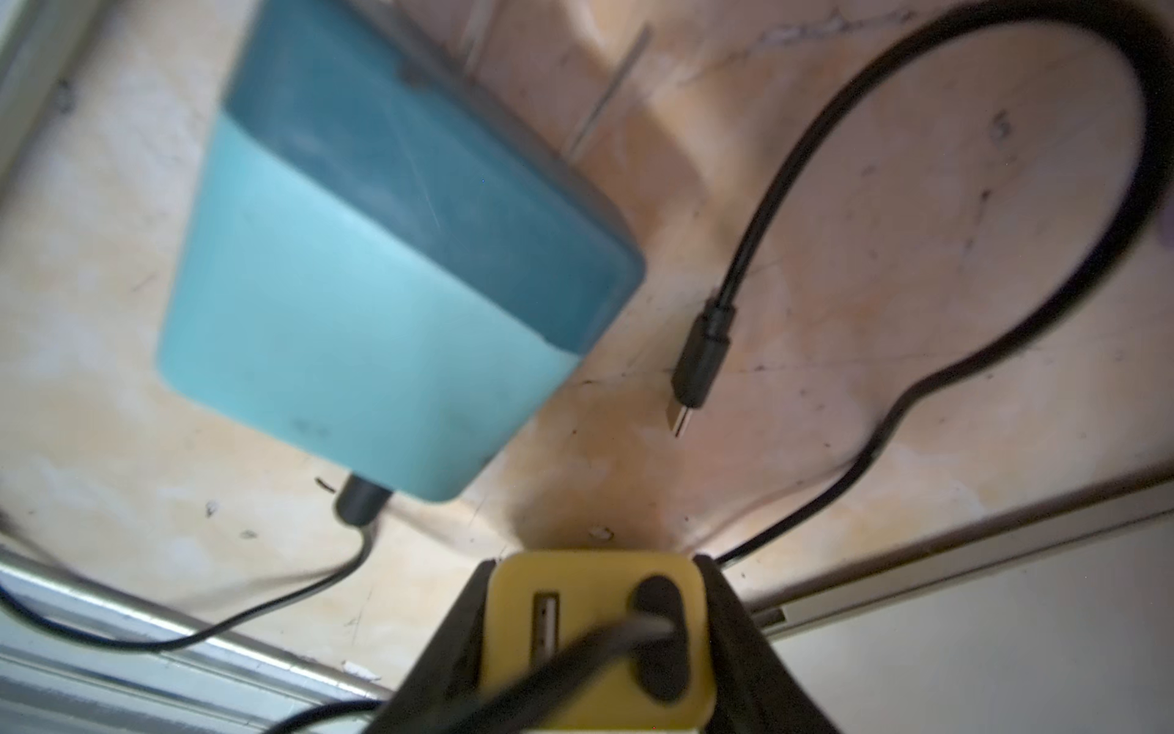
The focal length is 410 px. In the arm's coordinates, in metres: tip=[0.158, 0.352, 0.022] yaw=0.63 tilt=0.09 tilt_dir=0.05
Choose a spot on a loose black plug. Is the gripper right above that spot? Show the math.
Loose black plug: at (699, 355)
Going straight down, the gripper lands at: (588, 541)
Offset right in the image ≈ 0.019 m
Offset up in the image ≈ 0.055 m
Image right, in the arm's axes = (cos(yaw), sin(yaw)) = (cos(0.63), sin(0.63)) = (0.808, 0.589)
Image up, in the arm's axes = (-sin(yaw), cos(yaw)) = (-0.589, 0.808)
Move = offset right * image right + offset up * image up = 0.019 * (0.808, 0.589) + 0.055 * (-0.589, 0.808) = (-0.017, 0.056) m
Target = tip + move = (0.158, 0.352) + (-0.017, 0.056) = (0.141, 0.408) m
Distance to move = sqrt((-0.017)^2 + 0.056^2) = 0.059 m
Lined up (within 0.02 m)? 0.059 >= 0.02, so no
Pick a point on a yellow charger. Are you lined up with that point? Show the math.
Yellow charger: at (597, 585)
Going straight down, the gripper lands at: (588, 541)
Offset right in the image ≈ 0.001 m
Offset up in the image ≈ 0.018 m (measured in the arm's xy plane; from this camera angle, the point appears below the landing spot)
Image right, in the arm's axes = (cos(yaw), sin(yaw)) = (cos(0.63), sin(0.63)) = (0.808, 0.589)
Image up, in the arm's axes = (-sin(yaw), cos(yaw)) = (-0.589, 0.808)
Move = offset right * image right + offset up * image up = 0.001 * (0.808, 0.589) + 0.018 * (-0.589, 0.808) = (-0.010, 0.015) m
Target = tip + move = (0.158, 0.352) + (-0.010, 0.015) = (0.148, 0.367) m
Distance to move = sqrt((-0.010)^2 + 0.015^2) = 0.018 m
Lined up (within 0.02 m)? 0.018 < 0.02, so yes
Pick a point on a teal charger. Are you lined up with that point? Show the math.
Teal charger: at (393, 273)
Going straight down, the gripper lands at: (588, 541)
Offset right in the image ≈ -0.021 m
Offset up in the image ≈ 0.078 m
Image right, in the arm's axes = (cos(yaw), sin(yaw)) = (cos(0.63), sin(0.63)) = (0.808, 0.589)
Image up, in the arm's axes = (-sin(yaw), cos(yaw)) = (-0.589, 0.808)
Move = offset right * image right + offset up * image up = -0.021 * (0.808, 0.589) + 0.078 * (-0.589, 0.808) = (-0.063, 0.051) m
Target = tip + move = (0.158, 0.352) + (-0.063, 0.051) = (0.095, 0.403) m
Distance to move = sqrt((-0.063)^2 + 0.051^2) = 0.081 m
Lined up (within 0.02 m)? 0.081 >= 0.02, so no
